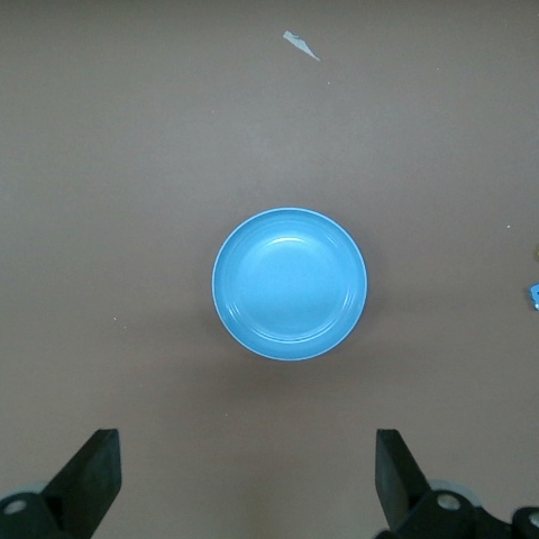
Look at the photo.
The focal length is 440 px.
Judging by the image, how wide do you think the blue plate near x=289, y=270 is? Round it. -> About 20 cm
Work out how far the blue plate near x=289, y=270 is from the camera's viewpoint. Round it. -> About 57 cm
